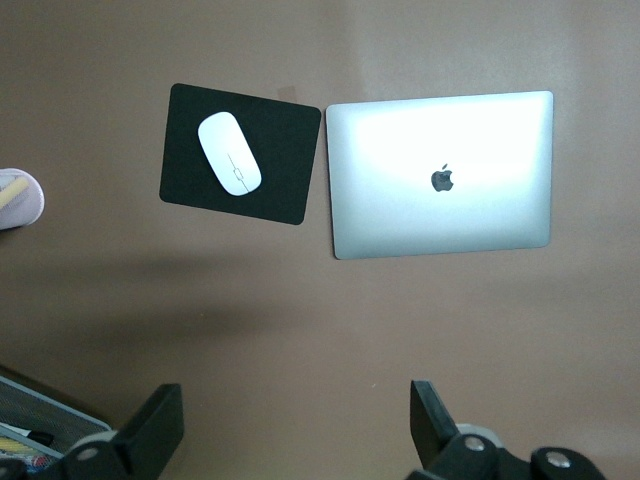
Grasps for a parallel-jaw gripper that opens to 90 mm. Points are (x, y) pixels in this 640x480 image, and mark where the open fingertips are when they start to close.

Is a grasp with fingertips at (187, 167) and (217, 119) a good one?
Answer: No

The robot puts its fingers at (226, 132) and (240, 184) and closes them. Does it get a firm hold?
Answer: No

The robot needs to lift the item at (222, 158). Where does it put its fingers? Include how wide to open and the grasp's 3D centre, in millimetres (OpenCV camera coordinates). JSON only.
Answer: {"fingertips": [[207, 167], [256, 143]], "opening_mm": 76, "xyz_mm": [-124, -121, 528]}

